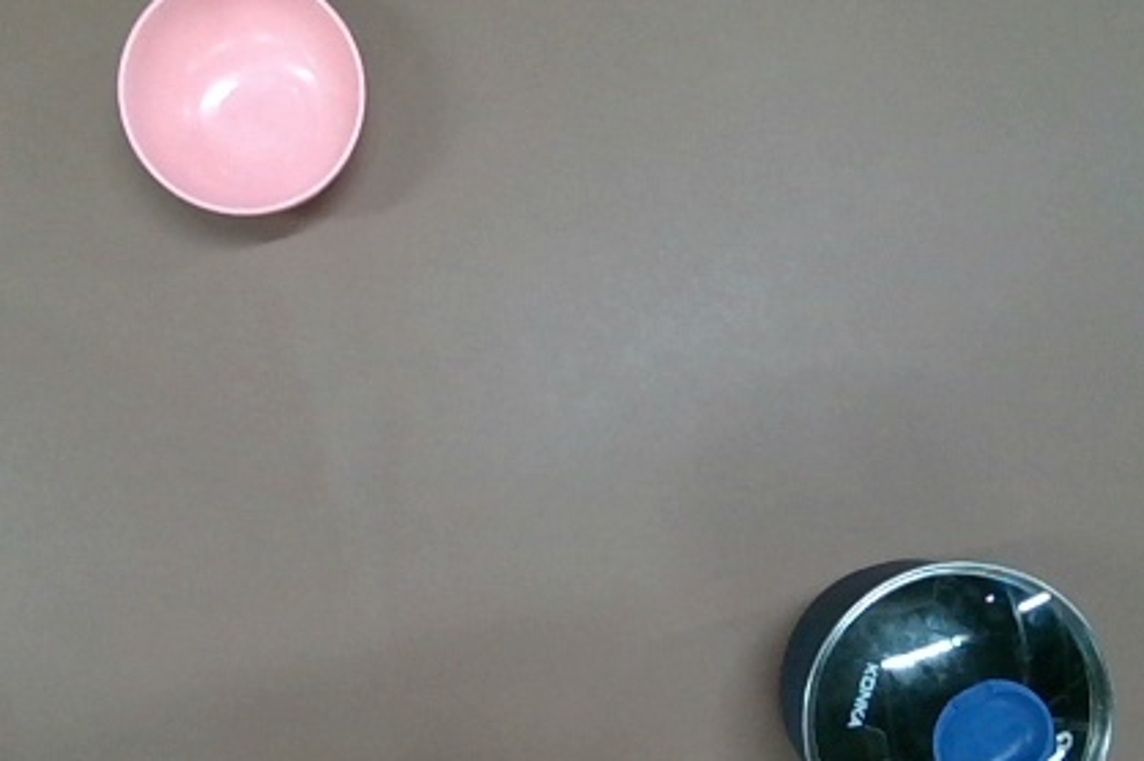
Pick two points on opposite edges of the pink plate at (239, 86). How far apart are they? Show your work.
Actual size ≈ 13.8 cm
Edges: (119, 91), (365, 91)
Apparent size = 365 − 119 = 246 px
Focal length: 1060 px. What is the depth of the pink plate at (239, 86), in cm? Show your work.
Depth = focal length × actual size / apparent size = 1060 × 13.8 / 246 = 59.5 cm
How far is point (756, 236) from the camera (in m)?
0.64
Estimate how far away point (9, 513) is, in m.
0.64
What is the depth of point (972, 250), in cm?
63.9
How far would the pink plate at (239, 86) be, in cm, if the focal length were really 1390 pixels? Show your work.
Depth = focal length × actual size / apparent size = 1390 × 13.8 / 246 = 78.0 cm
